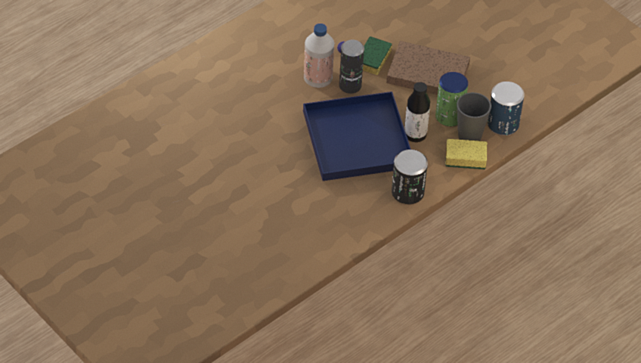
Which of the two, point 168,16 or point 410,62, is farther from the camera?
point 168,16

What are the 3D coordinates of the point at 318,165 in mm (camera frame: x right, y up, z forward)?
(-4, 37, 4458)

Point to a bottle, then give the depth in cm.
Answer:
[417, 113], 444.6 cm

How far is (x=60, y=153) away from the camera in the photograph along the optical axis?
4.464 meters

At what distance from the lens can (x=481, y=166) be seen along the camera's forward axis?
175.83 inches

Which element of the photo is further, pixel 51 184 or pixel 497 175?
pixel 497 175

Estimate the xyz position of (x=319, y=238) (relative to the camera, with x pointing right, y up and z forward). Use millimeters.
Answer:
(-2, -125, 4330)

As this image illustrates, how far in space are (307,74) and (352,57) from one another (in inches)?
5.62

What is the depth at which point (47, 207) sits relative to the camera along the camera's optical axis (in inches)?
171.72

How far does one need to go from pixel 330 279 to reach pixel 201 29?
1.628 meters

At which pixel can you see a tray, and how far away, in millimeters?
(355, 134), 4525 millimeters

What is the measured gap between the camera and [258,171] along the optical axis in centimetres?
444.9

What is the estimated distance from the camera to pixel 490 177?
5.395 meters

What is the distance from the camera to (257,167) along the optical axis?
4.456m

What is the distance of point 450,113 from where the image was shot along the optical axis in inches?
177.84

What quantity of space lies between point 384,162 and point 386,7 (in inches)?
19.72

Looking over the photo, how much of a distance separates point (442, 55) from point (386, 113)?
21.4cm

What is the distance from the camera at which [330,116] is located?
4.559m

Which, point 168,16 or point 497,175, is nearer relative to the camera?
point 497,175
